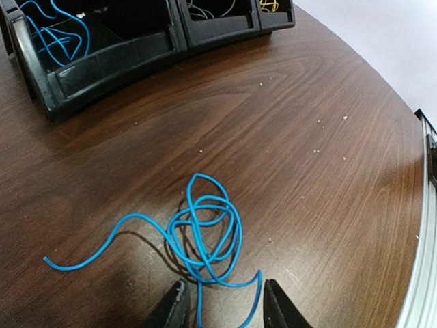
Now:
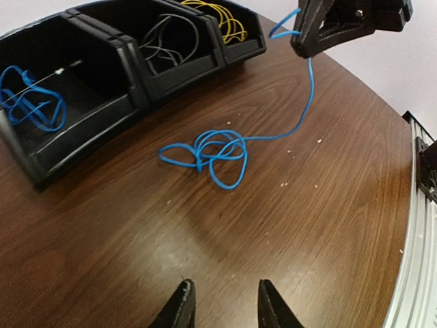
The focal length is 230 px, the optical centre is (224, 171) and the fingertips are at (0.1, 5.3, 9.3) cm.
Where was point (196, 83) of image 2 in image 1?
[232, 39]
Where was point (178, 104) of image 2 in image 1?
[209, 59]
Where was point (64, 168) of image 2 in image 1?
[87, 97]
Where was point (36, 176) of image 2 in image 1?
[52, 102]
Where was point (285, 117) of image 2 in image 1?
[312, 89]
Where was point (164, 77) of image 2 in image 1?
[202, 25]
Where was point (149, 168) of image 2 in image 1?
[180, 115]
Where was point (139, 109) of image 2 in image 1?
[177, 49]
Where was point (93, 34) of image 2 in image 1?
out of view
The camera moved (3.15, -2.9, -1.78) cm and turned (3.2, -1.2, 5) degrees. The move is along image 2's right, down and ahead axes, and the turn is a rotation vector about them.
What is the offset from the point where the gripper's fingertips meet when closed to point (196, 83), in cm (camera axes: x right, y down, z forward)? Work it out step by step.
Same point in image 1: (232, 39)
Lens distortion: noticeable, but triangulation still works here
With the camera's turn undone = (232, 39) rotated by (-3.2, 1.2, -5) degrees = (226, 55)
Disparity in x = 226 - 196 = 30 px
Pixels from centre = 226 - 224 = 2 px
Depth = (focal length * move right - pixels from centre * move ahead) / disparity = (230 * 3.15 - 2 * (-1.78)) / 30 = (724.5 - (-3.56)) / 30 = 728.06 / 30 = 24.3 cm
Right of the camera ≈ -3.1 cm
Down from the camera ≈ -9.8 cm
Offset = (right, down, depth) - fingertips = (-3.1, -9.8, 24.3) - (0.1, 5.3, 9.3) = (-3.2, -15.1, 15.0) cm
Is that point where the fingertips would close? no
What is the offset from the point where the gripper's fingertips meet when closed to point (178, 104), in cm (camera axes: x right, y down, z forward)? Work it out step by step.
Same point in image 1: (209, 59)
Lens distortion: too large to triangulate
Estimated depth ≈ 25.0 cm
Right of the camera ≈ -5.2 cm
Down from the camera ≈ -7.6 cm
Offset = (right, down, depth) - fingertips = (-5.2, -7.6, 25.0) - (0.1, 5.3, 9.3) = (-5.3, -12.9, 15.7) cm
Is that point where the fingertips would close? no
